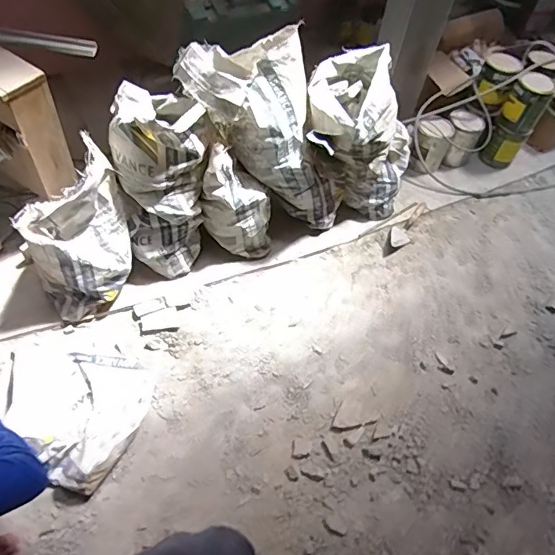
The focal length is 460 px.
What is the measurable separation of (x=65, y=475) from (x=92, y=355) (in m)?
0.39

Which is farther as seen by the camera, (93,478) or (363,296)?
(363,296)

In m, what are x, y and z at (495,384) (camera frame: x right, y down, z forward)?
(0.789, 0.388, 1.665)

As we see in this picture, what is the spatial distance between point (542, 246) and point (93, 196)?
1890 mm

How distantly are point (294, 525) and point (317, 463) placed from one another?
0.19 metres

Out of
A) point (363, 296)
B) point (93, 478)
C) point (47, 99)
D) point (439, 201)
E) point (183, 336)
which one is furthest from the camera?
point (439, 201)

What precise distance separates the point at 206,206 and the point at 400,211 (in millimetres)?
938

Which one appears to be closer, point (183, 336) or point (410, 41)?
point (183, 336)

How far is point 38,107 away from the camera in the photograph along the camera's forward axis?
145.8 cm

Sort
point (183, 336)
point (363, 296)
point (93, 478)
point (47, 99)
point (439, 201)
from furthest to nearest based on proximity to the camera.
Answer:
1. point (439, 201)
2. point (363, 296)
3. point (183, 336)
4. point (47, 99)
5. point (93, 478)

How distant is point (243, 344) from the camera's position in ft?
5.57

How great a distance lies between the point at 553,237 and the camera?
211.9 cm

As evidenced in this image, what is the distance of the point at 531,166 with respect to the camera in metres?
2.40

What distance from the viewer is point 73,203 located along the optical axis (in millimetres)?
1356

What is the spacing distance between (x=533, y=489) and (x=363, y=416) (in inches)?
22.31

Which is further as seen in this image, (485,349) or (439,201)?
(439,201)

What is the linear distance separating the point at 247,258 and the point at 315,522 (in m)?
0.98

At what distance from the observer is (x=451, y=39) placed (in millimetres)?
2451

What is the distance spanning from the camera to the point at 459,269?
197.2cm

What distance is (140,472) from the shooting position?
1.41m

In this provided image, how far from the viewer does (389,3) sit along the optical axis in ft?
5.89

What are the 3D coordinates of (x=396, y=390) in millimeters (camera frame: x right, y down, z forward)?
(416, 394, 1610)

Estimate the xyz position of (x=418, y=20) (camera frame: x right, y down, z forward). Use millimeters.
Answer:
(562, -1021, 1830)
